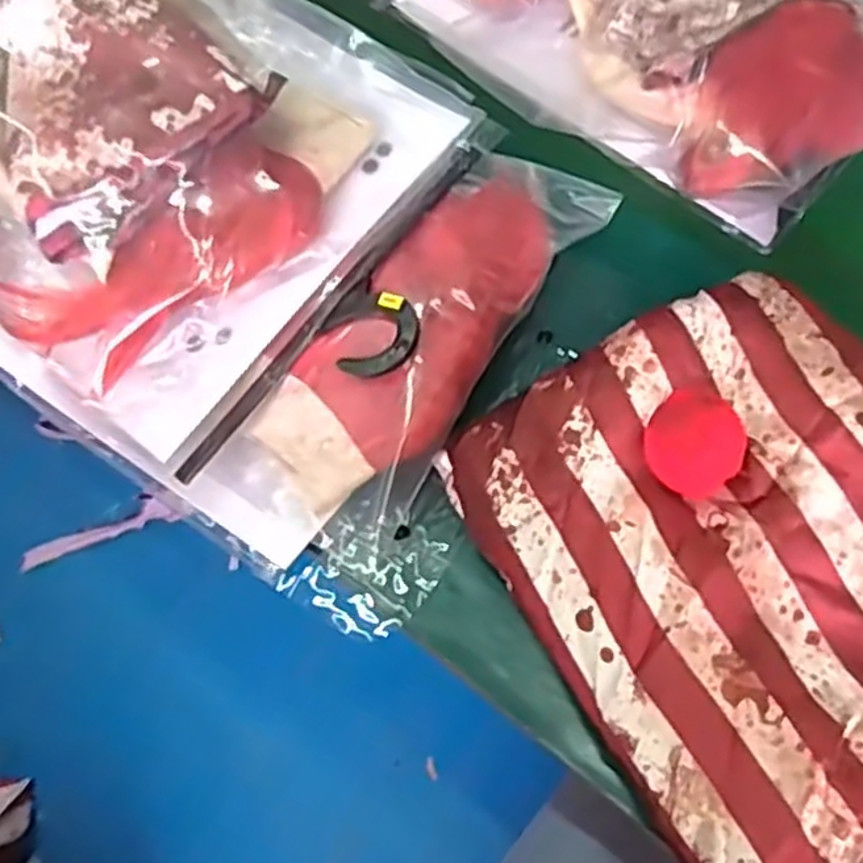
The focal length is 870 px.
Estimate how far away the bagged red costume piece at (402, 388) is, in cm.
55.1
